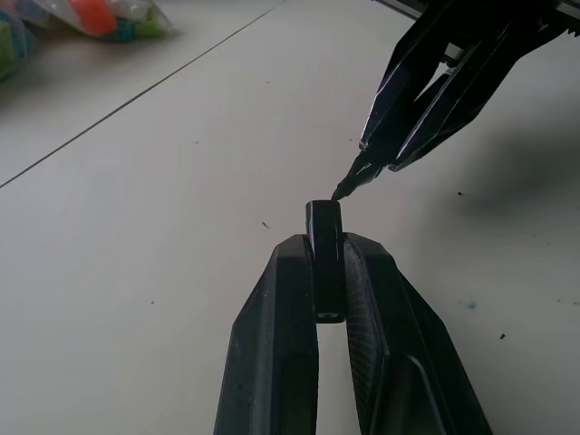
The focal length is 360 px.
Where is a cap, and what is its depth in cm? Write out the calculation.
Position in the image: (324, 227)
Opposite edges: (321, 200), (331, 322)
Span in pixels = √((331 - 321)² + (322 - 200)²) = 122 px
Physical span ≈ 3.3 cm
Depth = focal length × physical span / span in pixels = 360 × 3.3 / 122 = 9.7 cm
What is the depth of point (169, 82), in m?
0.225
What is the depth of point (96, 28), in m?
0.252
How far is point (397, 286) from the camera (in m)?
0.070
